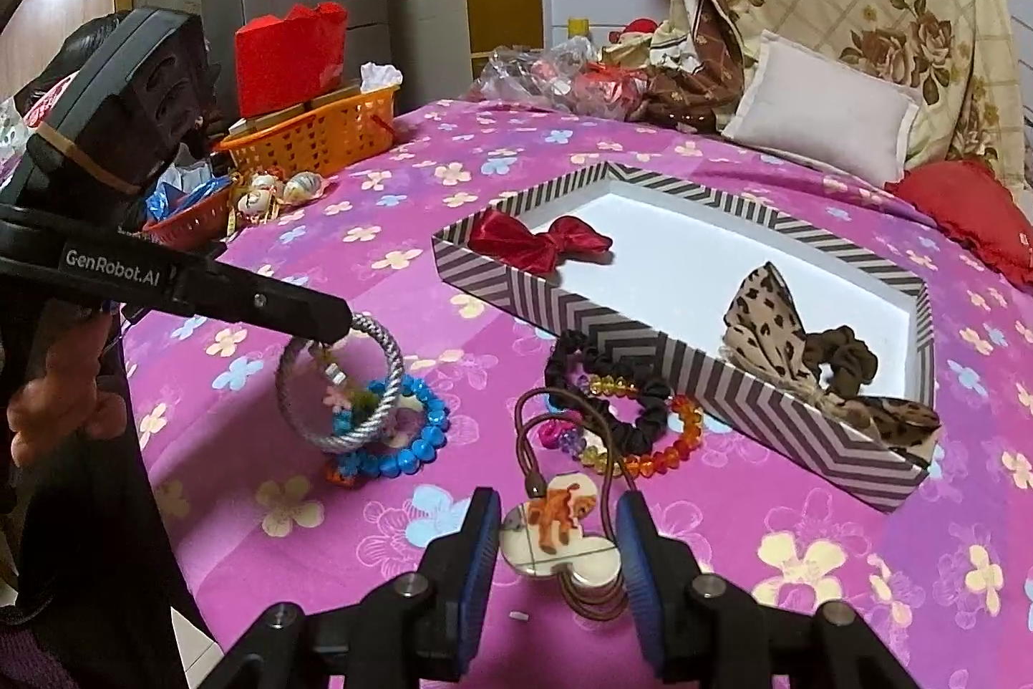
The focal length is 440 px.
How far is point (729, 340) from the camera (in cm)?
21.7
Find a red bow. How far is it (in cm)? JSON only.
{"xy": [499, 236], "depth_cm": 30.2}
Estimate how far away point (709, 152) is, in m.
0.543
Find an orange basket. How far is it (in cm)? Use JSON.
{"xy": [351, 129], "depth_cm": 56.3}
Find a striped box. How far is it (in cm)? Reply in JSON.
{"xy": [860, 466], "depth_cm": 15.9}
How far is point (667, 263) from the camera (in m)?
0.314
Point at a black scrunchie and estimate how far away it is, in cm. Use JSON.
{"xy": [634, 440], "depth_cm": 19.0}
